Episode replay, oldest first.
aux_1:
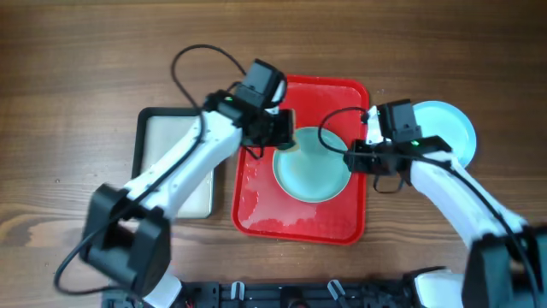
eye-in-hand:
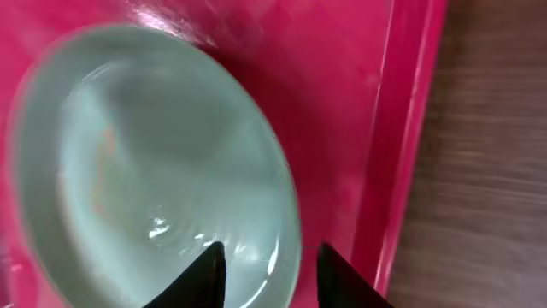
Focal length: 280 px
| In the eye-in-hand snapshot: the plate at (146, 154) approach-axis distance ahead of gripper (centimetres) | 5.4 |
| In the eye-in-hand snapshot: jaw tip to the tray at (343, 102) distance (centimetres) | 6.8 |
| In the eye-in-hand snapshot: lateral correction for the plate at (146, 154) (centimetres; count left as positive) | +6.3 |
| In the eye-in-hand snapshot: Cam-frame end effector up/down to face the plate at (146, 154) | up |
